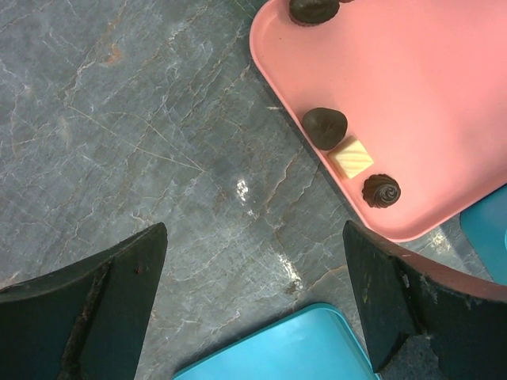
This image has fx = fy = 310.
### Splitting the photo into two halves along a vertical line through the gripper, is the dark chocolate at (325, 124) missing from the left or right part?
Left.

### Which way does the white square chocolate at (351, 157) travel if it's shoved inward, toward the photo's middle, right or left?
Left.

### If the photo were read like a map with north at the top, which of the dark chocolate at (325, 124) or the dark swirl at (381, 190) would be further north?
The dark chocolate.

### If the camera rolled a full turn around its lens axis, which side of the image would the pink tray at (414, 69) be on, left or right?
Right.

